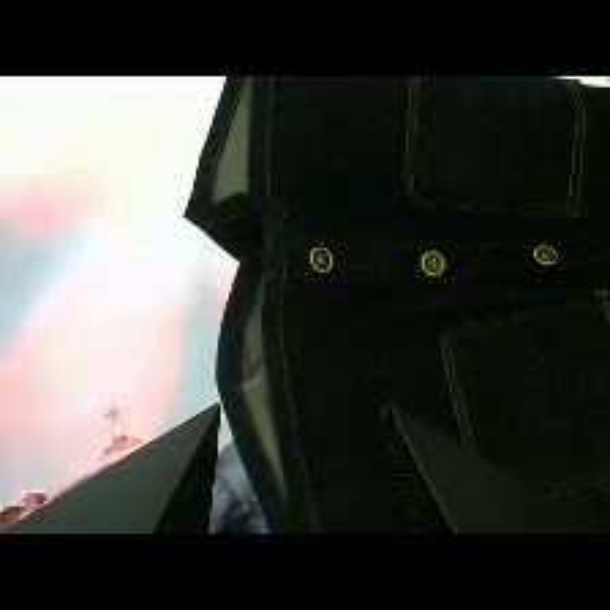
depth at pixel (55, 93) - 0.526 m
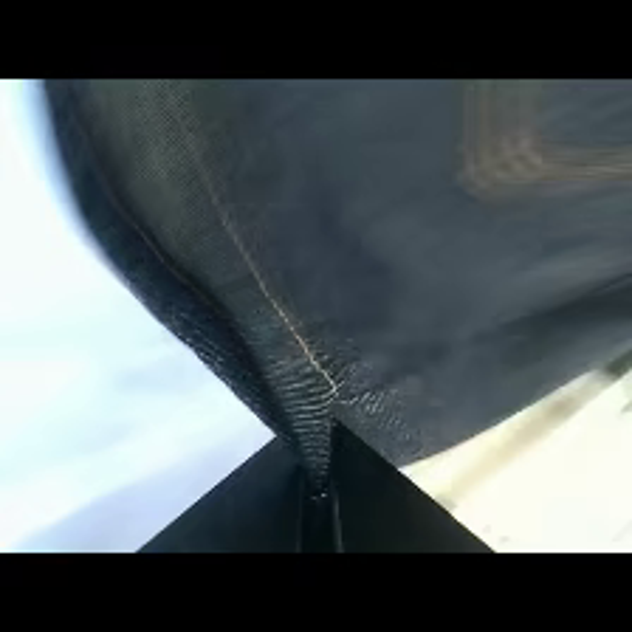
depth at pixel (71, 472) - 0.192 m
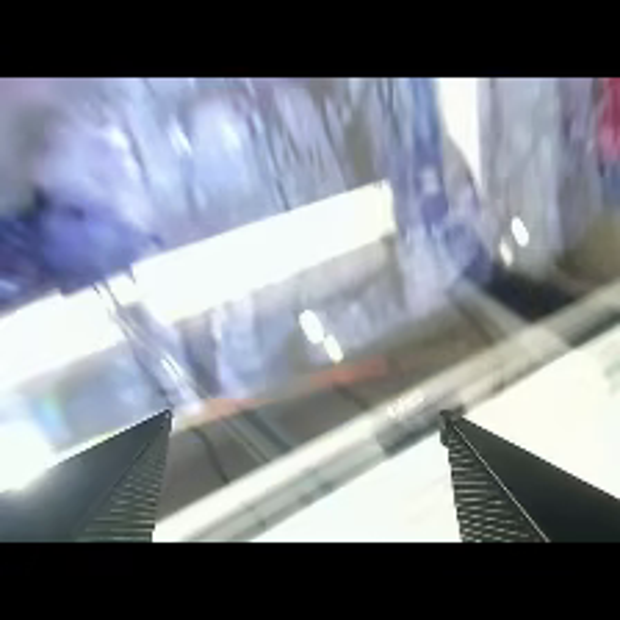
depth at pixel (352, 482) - 0.319 m
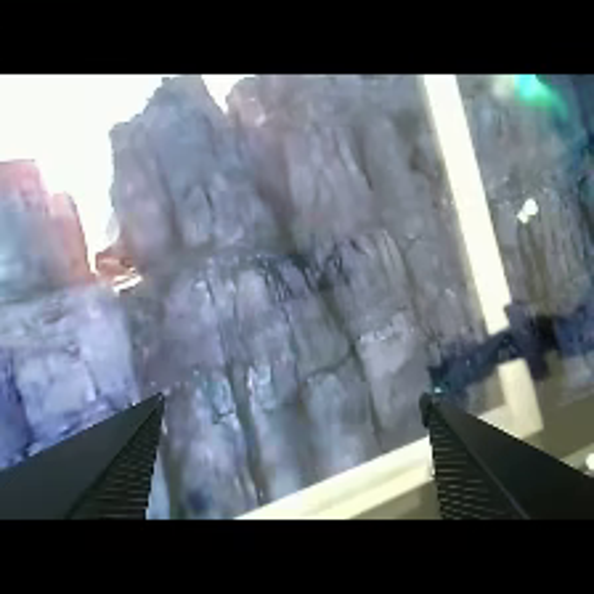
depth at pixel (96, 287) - 0.336 m
